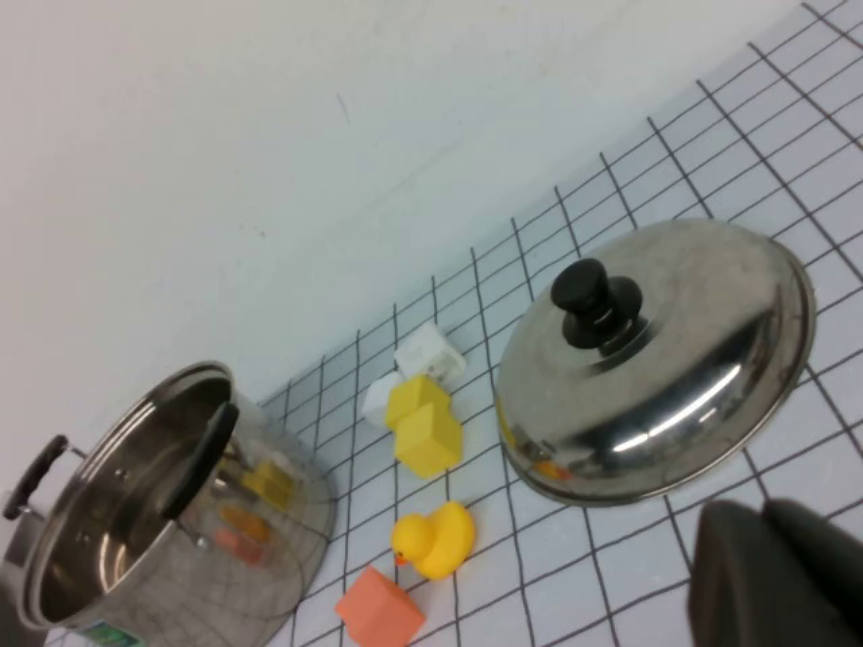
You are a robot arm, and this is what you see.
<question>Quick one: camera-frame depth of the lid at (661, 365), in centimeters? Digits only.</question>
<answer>46.2</answer>
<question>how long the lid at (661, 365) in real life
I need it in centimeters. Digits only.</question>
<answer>21.5</answer>
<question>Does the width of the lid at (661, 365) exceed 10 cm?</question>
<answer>Yes</answer>
